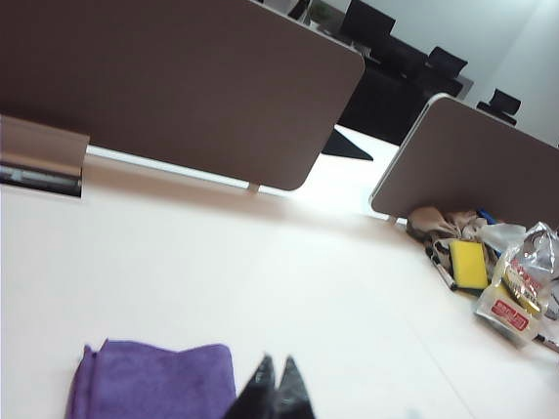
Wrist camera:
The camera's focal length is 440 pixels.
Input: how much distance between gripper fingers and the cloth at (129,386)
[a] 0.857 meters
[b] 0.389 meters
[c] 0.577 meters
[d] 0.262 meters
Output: b
